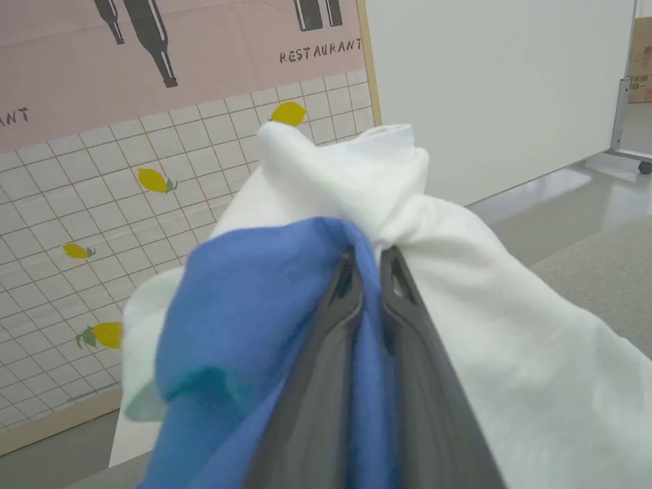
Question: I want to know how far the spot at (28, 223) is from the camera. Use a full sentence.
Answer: Looking through the camera, the spot at (28, 223) is about 0.604 meters away.

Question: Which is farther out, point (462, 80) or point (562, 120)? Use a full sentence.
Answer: Comparing point (462, 80) with point (562, 120), the object at greater depth is point (562, 120).

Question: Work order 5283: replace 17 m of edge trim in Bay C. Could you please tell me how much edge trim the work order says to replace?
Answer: The work order says to replace 17 m of edge trim.

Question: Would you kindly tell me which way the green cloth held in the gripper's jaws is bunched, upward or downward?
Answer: The cloth pinched in the jaws is actually blue and white rather than green, and it is bunched upward.

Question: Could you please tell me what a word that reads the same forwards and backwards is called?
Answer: A word that reads the same in both directions is called a palindrome.

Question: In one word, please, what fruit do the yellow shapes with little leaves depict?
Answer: Lemons

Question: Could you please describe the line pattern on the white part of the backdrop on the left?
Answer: It has a grid of thin brownish lines forming squares.

